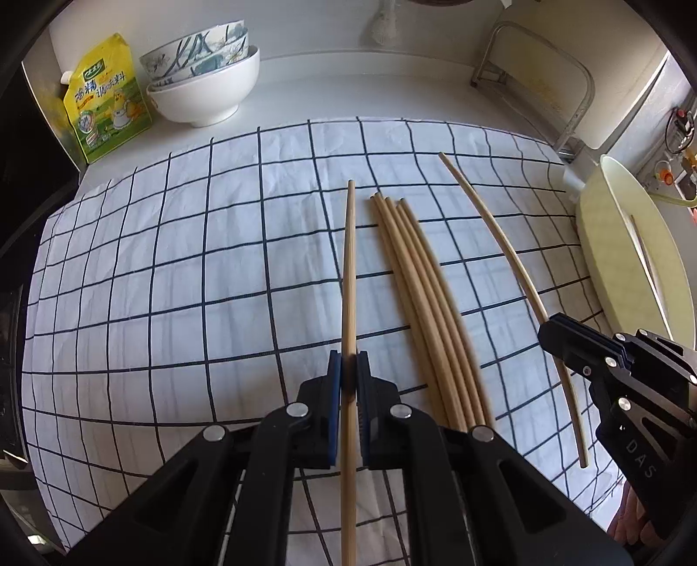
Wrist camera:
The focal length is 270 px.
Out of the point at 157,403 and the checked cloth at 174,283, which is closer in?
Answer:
point at 157,403
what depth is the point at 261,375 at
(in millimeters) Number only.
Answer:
145
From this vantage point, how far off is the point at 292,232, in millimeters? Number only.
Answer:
182
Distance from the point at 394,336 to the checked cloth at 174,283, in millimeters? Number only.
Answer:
155
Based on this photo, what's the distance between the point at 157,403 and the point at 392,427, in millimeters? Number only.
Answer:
152
